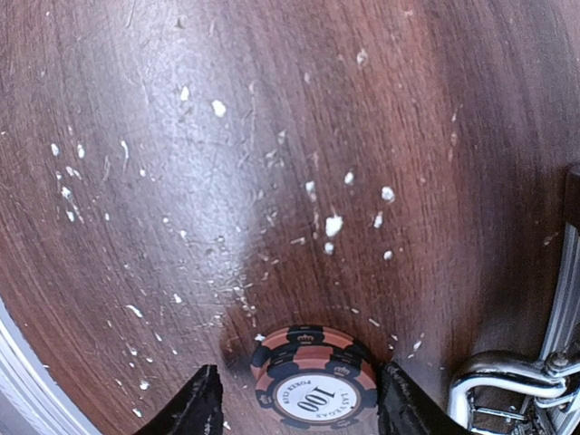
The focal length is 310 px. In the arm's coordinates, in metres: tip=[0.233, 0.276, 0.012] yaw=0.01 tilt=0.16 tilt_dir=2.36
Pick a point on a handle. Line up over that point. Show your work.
Handle: at (494, 381)
Where the gripper would land: (299, 380)
Error right in the image ≈ 0.060 m
Error up in the image ≈ 0.010 m
Image right, in the arm's axes = (cos(yaw), sin(yaw)) = (cos(0.01), sin(0.01)) = (1.000, 0.010)
Image up, in the arm's axes = (-sin(yaw), cos(yaw)) = (-0.010, 1.000)
Move = error right · image right + error up · image up = 0.060 · (1.000, 0.010) + 0.010 · (-0.010, 1.000) = (0.060, 0.011) m
Target = tip + move = (0.233, 0.276) + (0.060, 0.011) = (0.293, 0.287) m
Length of the move = √(0.060² + 0.011²) = 0.061 m
Lined up before moving (within 0.02 m)? 0.061 ≥ 0.02, so no
